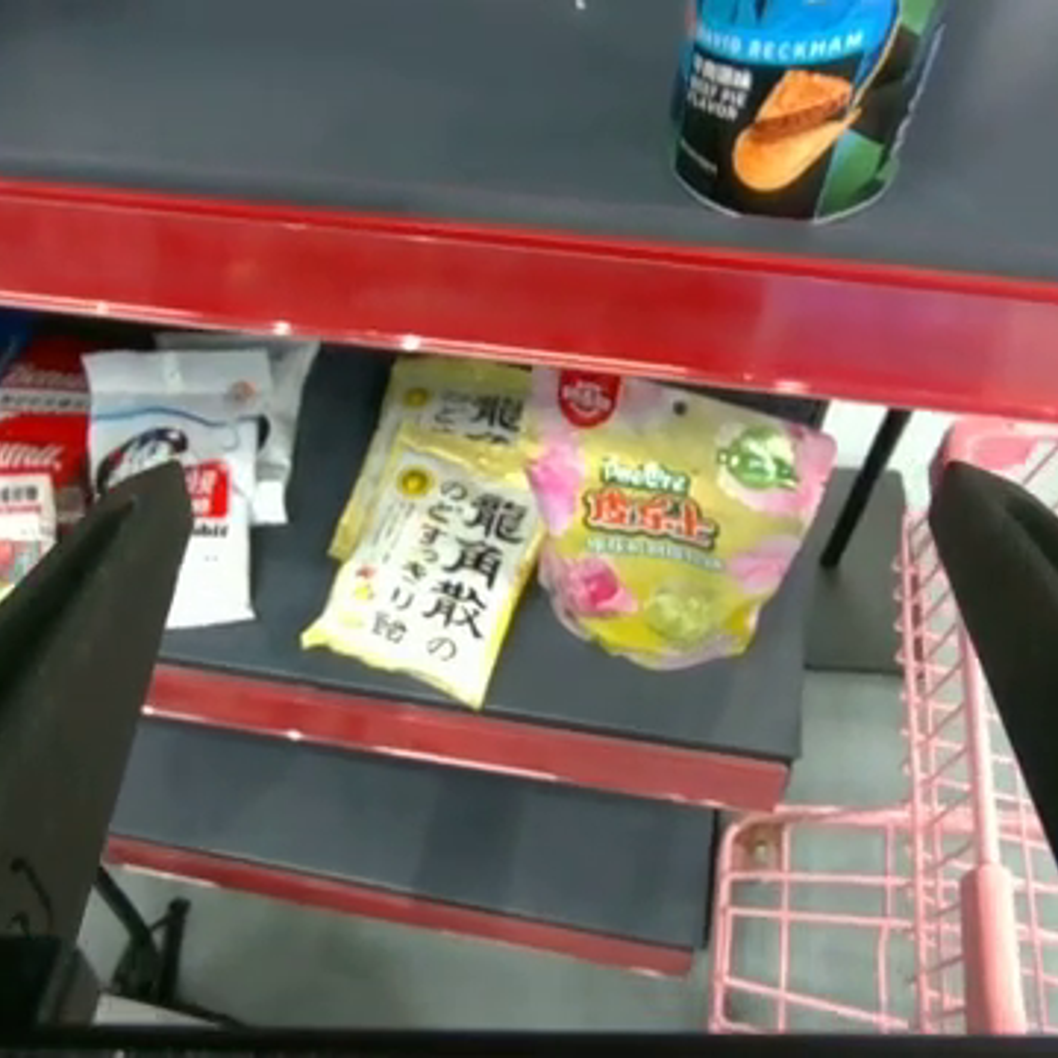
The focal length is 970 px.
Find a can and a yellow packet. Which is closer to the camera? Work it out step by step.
Can: at (800, 69), depth ≈ 22.0 cm
Yellow packet: at (436, 571), depth ≈ 66.0 cm
Depths: 22.0 < 66.0
Answer: can
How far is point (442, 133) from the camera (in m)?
0.288
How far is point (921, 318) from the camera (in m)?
0.262
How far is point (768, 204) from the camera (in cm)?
25.4
